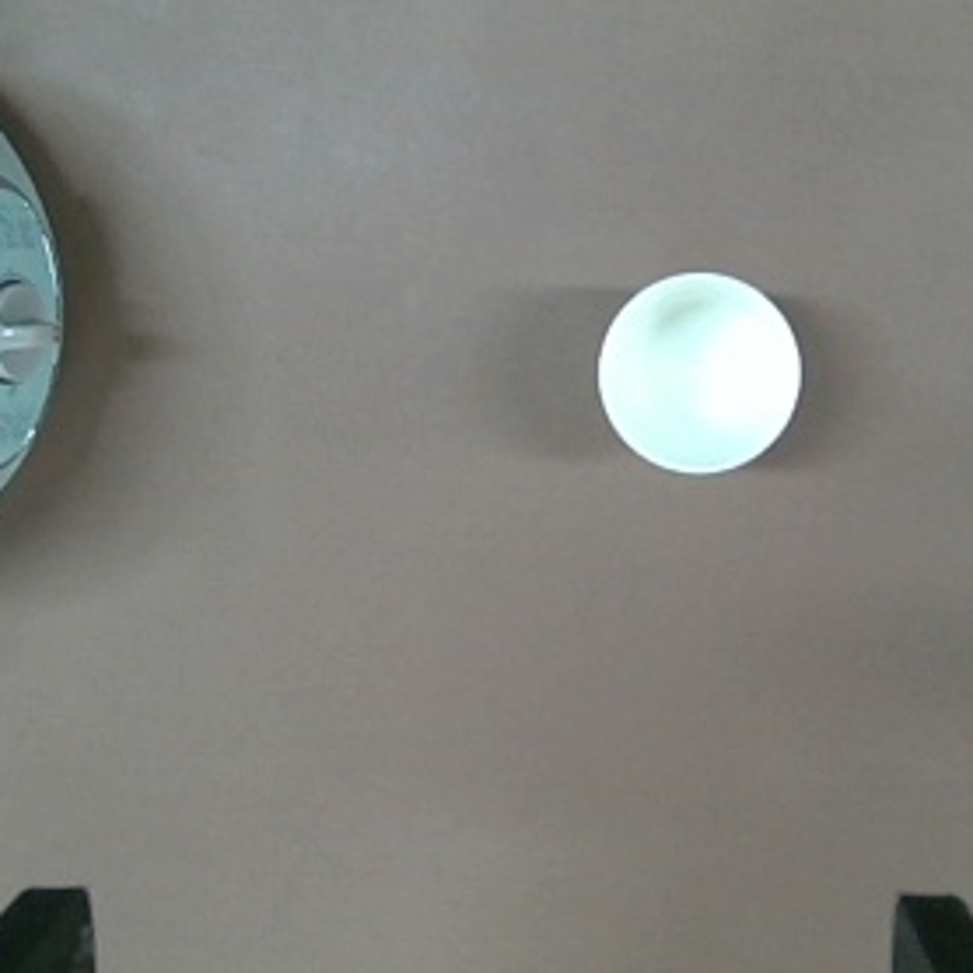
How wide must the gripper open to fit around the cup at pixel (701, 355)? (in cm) The cup at pixel (701, 355): about 7.7 cm.
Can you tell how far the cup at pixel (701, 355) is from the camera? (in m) Roughly 0.535 m.
